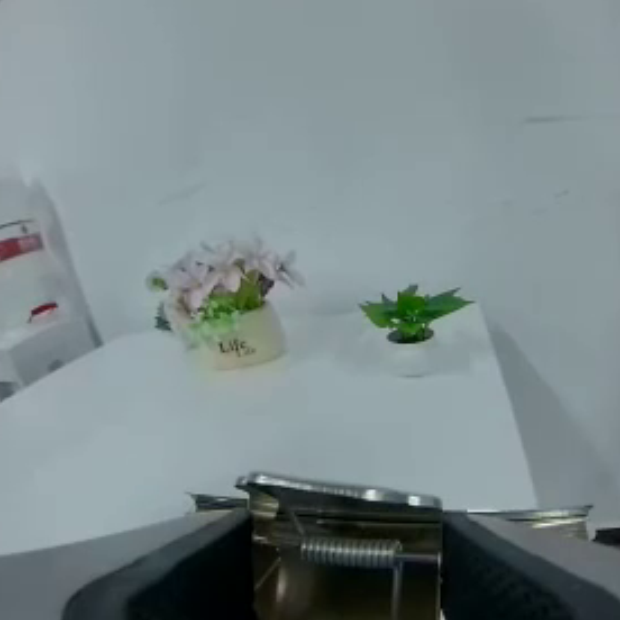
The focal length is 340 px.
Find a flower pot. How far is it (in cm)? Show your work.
Pixel: (257, 340)
Endpoints: (200, 359), (282, 327)
Size in the image = sqrt((282 - 200)^2 + (359 - 327)^2) = 88 px
True size: about 13.2 cm
Depth = focal length * true size / size in the image = 340 * 13.2 / 88 = 51.0 cm
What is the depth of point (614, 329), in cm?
56.5
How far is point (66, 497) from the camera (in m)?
0.260
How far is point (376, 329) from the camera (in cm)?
54.0
